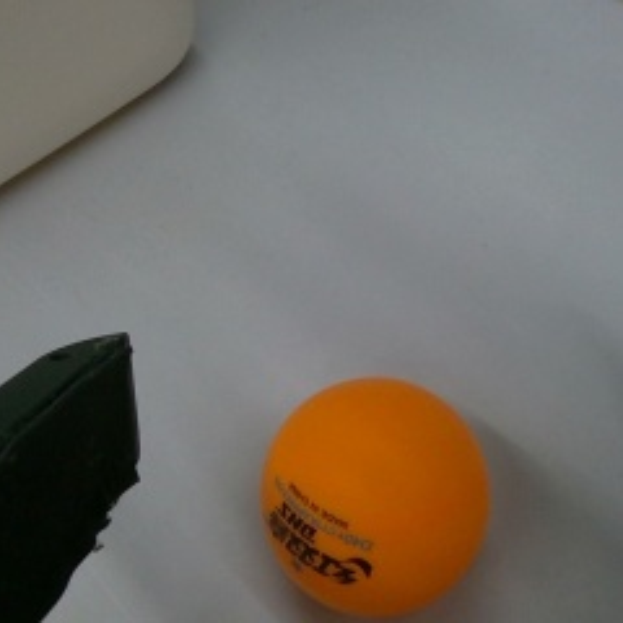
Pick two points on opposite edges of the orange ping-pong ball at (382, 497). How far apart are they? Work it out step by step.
Real size ≈ 3.8 cm
Endpoints: (260, 497), (489, 497)
Size in pixels = 489 − 260 = 229 px
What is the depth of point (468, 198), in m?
0.164
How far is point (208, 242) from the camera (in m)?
0.161
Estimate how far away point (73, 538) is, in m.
0.070
